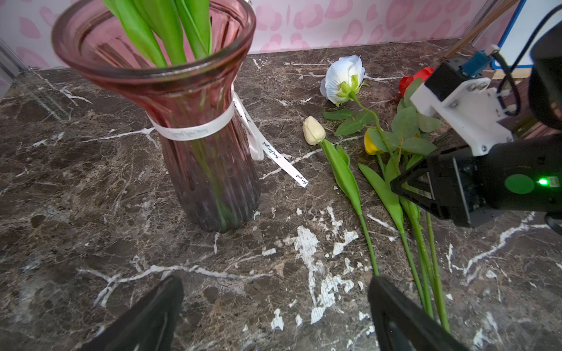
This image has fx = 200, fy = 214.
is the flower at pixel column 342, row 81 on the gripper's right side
yep
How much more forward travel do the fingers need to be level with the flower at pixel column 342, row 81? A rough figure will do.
31 centimeters ahead.
